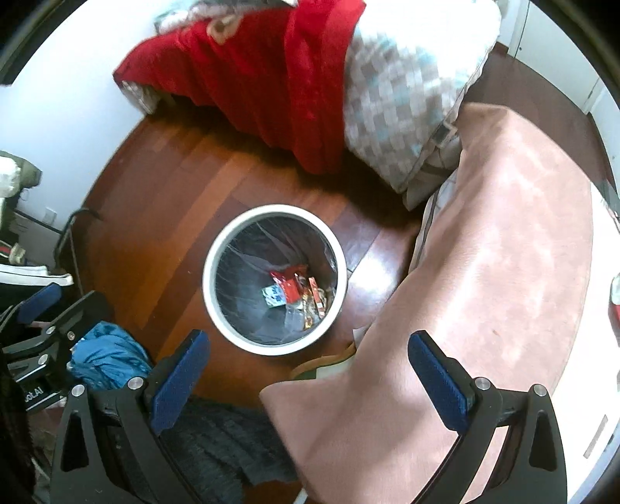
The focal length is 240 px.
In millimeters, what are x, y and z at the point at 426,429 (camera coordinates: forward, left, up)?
(147, -99, -139)

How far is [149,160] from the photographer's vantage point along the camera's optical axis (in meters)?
0.943

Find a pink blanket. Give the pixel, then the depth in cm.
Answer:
(484,271), 17.1 cm

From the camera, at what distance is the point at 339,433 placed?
17.2 centimetres

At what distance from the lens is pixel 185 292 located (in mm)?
710

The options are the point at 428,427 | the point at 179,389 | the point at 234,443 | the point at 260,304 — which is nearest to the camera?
the point at 179,389

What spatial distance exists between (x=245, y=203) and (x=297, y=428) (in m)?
0.682

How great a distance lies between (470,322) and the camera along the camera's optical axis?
16.4 cm

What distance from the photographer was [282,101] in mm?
466

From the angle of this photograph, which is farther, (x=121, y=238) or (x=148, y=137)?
(x=148, y=137)

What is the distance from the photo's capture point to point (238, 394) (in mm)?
600

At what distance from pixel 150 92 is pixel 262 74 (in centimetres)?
107.2

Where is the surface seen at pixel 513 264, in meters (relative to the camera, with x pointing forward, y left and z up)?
(0.166, -0.196, 0.000)

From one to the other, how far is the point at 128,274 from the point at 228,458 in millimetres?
858

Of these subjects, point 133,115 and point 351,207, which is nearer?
point 351,207

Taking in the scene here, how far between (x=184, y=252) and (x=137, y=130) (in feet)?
3.456

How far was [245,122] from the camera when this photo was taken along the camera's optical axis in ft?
2.108

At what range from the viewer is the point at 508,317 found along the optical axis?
0.156m
